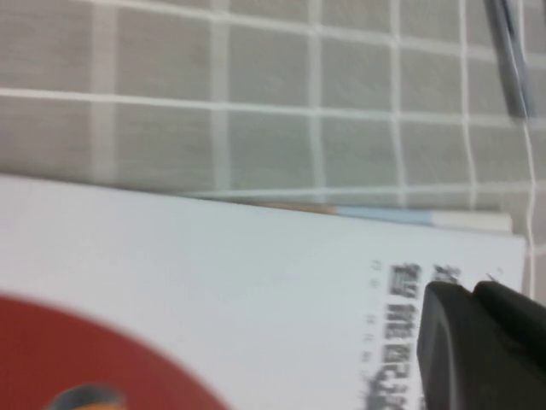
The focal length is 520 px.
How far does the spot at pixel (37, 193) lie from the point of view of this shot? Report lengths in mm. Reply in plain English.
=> In camera coordinates, the spot at pixel (37, 193) has a depth of 186mm.
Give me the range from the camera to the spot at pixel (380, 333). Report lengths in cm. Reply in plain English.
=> The spot at pixel (380, 333) has a depth from the camera of 24.8cm.
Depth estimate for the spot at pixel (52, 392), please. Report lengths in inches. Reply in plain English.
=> Measured from the camera, the spot at pixel (52, 392) is 7.3in away.
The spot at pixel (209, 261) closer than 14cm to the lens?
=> no
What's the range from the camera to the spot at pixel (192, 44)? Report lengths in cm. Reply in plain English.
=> Relative to the camera, the spot at pixel (192, 44) sits at a depth of 22.0cm.
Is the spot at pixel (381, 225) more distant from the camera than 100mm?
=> yes
